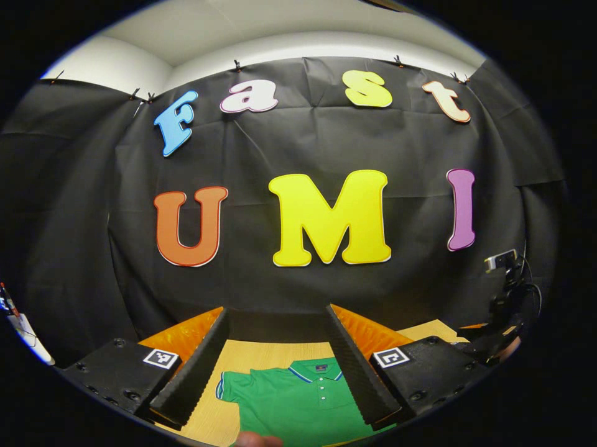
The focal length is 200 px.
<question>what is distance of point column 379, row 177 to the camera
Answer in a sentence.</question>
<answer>Along the camera's viewing axis, point column 379, row 177 is 54.7 cm out.</answer>
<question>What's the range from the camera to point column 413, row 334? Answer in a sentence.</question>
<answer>The camera's distance to point column 413, row 334 comes out to 49.6 cm.</answer>
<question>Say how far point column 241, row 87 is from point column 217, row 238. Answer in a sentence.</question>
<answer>The Euclidean distance from point column 241, row 87 to point column 217, row 238 measures 69.9 cm.</answer>
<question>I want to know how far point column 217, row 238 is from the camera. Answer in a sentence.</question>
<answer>Along the camera's viewing axis, point column 217, row 238 is 56.4 cm out.</answer>
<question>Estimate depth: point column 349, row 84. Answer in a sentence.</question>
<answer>As far as I can tell, point column 349, row 84 is 58.4 cm from the camera.</answer>
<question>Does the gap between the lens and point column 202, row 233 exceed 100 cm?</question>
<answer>Nope</answer>
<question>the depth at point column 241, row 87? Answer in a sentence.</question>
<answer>The estimated depth of point column 241, row 87 from the camera is 61.7 cm.</answer>
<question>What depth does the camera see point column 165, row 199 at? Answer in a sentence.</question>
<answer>The camera's distance to point column 165, row 199 comes out to 58.5 cm.</answer>
